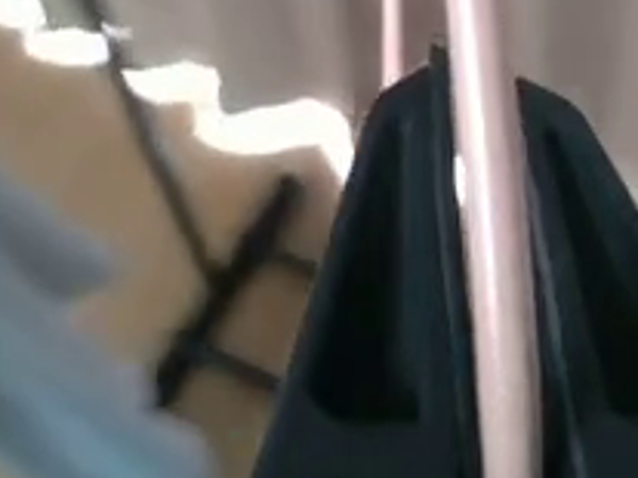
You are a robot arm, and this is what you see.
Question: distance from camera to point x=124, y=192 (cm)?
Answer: 127.5cm.

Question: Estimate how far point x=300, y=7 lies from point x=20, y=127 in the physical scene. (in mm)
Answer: 479mm.

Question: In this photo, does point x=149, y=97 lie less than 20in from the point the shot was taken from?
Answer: No.

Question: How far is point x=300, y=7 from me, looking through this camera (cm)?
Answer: 105.5cm.

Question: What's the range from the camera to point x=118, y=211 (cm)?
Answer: 126.8cm.

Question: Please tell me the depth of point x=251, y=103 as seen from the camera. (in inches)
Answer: 50.4in.

